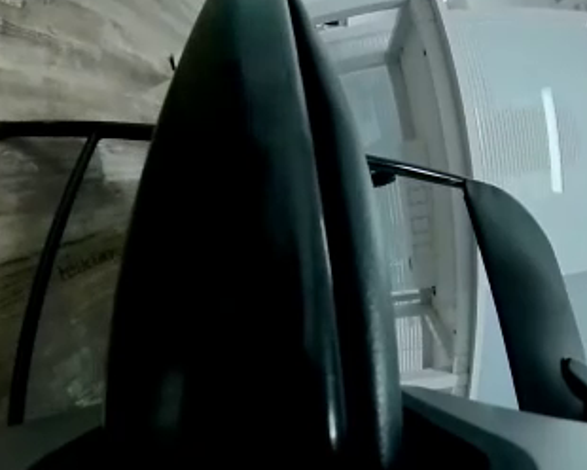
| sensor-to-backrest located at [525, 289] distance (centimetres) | 37.7 |
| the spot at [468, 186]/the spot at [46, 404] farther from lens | spot at [468, 186] |
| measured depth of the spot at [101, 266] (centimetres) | 43.8 |
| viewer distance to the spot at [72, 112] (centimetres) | 40.9 |
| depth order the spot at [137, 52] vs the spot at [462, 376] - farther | spot at [462, 376] |
